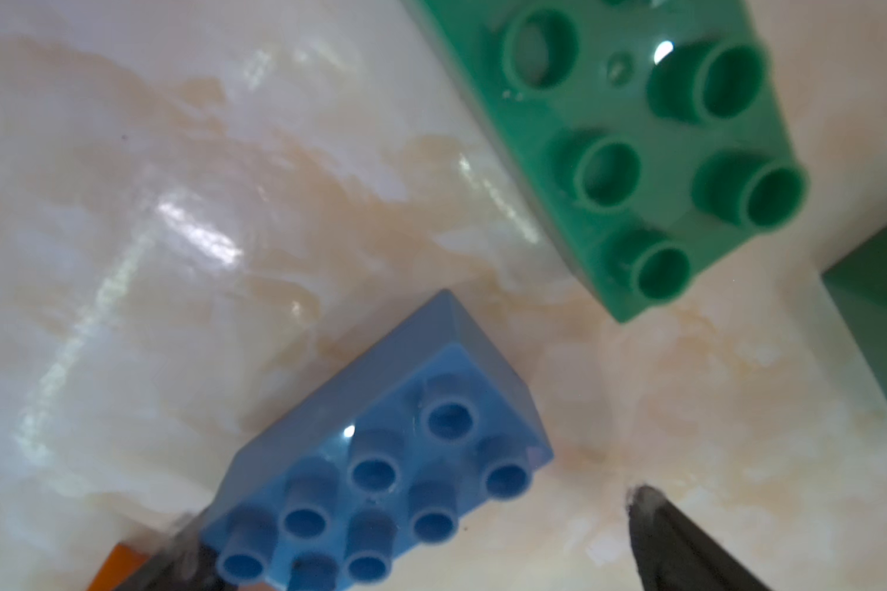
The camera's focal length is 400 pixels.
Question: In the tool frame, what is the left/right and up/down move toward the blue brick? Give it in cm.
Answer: Left: 1.6 cm and up: 1.8 cm.

